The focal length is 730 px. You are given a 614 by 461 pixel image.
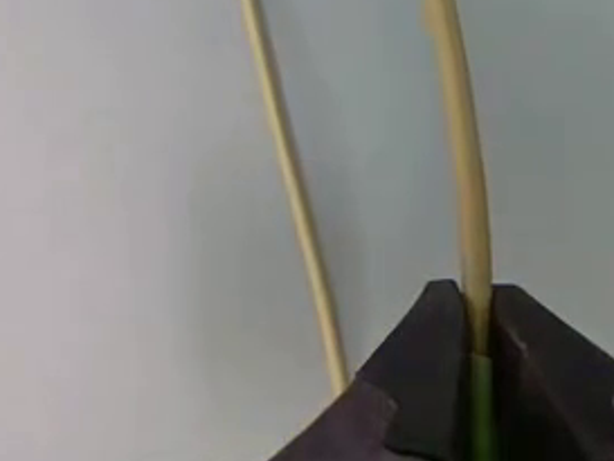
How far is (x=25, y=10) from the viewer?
0.662 feet

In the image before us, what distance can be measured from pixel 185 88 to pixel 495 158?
0.09m

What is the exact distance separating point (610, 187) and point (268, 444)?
0.407ft

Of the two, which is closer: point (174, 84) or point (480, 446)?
point (480, 446)

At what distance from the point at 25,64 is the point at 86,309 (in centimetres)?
6.7

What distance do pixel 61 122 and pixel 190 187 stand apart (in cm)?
3.7

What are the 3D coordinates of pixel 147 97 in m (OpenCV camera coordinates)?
(-0.043, -0.036, 0.204)

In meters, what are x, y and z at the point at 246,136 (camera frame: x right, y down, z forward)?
(-0.016, -0.026, 0.205)

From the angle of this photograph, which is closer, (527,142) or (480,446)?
(480,446)

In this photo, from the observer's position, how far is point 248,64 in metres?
0.21

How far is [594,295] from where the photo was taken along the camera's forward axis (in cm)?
21.0

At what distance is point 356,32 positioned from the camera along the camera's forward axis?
0.21 metres

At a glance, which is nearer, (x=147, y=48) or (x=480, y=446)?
(x=480, y=446)

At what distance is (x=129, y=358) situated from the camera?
0.21m

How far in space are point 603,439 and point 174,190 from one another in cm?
15.9

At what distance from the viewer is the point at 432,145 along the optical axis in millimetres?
207

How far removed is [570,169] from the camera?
0.21 m

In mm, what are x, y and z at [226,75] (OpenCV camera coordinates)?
(-22, -43, 205)

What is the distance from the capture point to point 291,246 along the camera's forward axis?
20.6cm

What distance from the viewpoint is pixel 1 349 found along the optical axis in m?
0.20

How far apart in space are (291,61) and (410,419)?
0.15m
